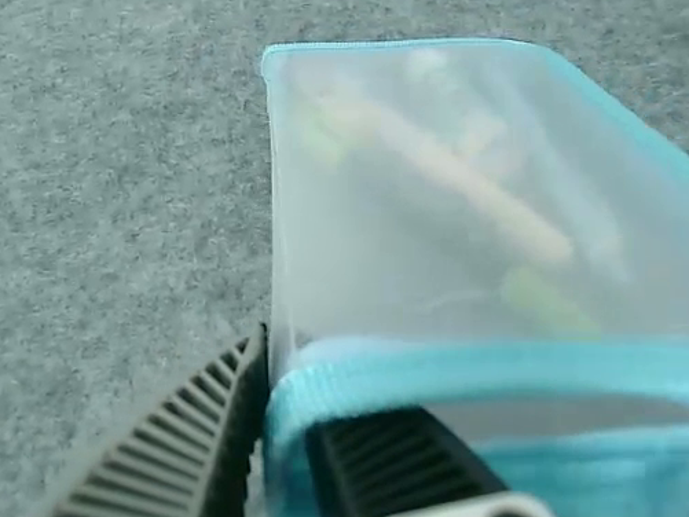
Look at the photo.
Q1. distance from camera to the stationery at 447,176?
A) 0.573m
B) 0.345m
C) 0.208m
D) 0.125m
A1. C)

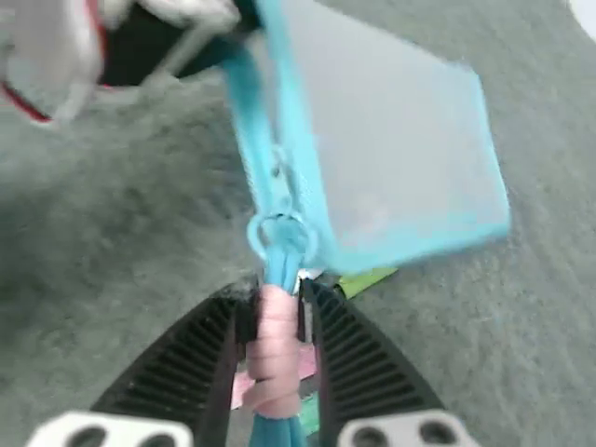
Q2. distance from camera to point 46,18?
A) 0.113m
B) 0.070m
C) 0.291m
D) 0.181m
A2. A)

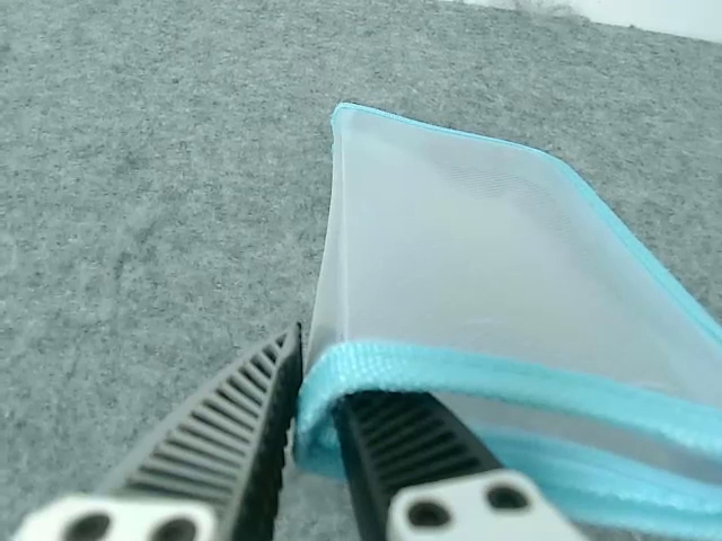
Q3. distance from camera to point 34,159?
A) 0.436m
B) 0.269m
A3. B)

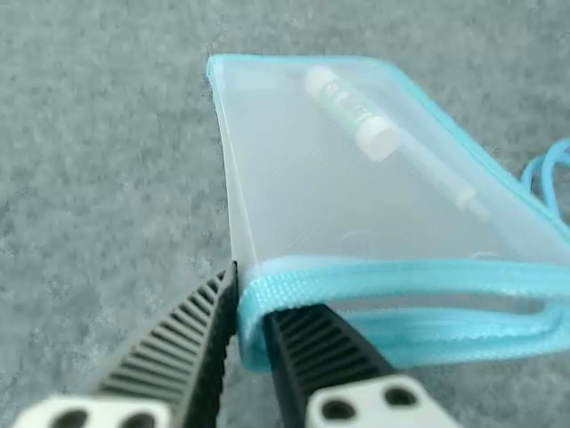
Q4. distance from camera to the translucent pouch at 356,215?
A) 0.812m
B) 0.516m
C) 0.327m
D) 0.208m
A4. D)

